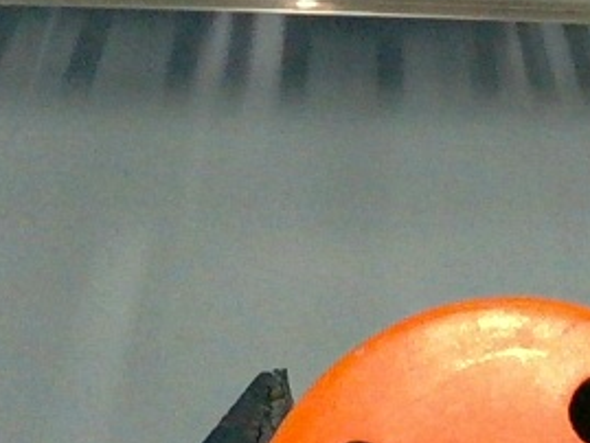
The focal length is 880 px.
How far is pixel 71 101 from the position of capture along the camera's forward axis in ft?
4.855

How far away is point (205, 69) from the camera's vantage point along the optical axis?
5.021 feet

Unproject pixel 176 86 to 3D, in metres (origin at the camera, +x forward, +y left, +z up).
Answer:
(1.501, 0.199, 0.230)

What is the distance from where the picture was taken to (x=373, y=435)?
0.231 feet

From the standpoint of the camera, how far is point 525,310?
0.074 meters

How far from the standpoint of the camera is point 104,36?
1.593 metres

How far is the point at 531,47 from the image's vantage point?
1559mm

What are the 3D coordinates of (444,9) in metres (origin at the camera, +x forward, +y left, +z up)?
(1.182, -0.205, 0.292)

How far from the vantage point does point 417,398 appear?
0.071m

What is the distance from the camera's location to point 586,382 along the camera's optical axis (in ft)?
0.229

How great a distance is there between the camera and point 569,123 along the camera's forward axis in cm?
142.9

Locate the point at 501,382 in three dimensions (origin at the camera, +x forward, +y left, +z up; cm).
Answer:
(7.0, -1.6, -1.3)
